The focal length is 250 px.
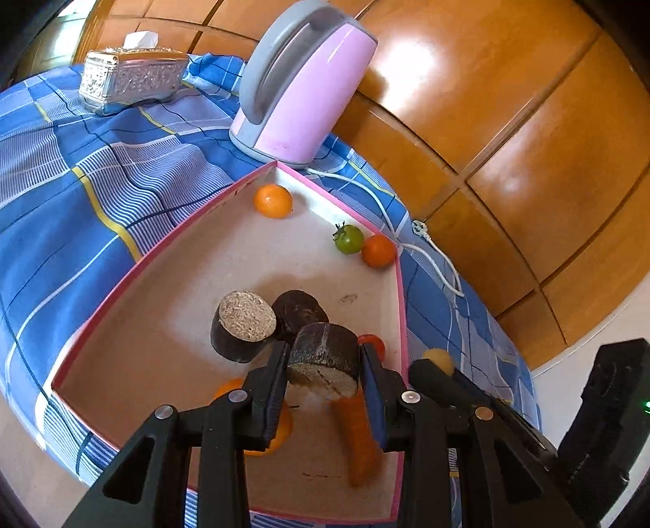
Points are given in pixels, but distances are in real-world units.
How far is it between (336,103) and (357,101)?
0.194m

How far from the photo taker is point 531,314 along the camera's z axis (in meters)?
0.544

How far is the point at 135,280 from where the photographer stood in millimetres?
103

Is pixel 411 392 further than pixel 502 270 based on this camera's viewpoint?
No

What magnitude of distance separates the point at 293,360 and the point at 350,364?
23 mm

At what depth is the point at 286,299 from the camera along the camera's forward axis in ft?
0.523

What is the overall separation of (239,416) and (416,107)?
0.545 metres

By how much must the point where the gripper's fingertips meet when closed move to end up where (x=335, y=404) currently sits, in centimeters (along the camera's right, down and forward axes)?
(0.9, 4.9, 2.6)

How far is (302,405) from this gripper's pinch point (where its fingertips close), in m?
0.046

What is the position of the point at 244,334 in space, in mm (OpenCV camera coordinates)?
(-40, 26, 121)

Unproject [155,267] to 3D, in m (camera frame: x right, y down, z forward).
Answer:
(-0.097, -0.009, 0.121)

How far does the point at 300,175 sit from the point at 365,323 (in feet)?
0.603

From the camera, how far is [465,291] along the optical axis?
1.618ft

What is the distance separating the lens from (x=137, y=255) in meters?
0.128

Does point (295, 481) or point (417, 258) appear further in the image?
point (417, 258)

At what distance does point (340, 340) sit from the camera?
0.104 m

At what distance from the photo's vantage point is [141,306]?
115mm

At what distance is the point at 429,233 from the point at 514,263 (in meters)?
0.249

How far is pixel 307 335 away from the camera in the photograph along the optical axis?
0.106 meters

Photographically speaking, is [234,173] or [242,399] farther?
[234,173]

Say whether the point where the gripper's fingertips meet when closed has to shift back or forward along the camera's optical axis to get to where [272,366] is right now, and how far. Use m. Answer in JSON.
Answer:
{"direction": "back", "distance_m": 0.039}

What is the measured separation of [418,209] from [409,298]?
278mm

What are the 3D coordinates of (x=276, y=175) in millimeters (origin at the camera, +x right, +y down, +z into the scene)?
(-56, -127, 274)

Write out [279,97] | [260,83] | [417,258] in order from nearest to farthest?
[260,83]
[279,97]
[417,258]

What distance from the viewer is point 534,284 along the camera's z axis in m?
0.496

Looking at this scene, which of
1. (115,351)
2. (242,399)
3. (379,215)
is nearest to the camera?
(242,399)

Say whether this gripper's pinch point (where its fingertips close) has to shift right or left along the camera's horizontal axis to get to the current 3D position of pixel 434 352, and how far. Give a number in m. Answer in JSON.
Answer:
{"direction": "right", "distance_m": 0.068}
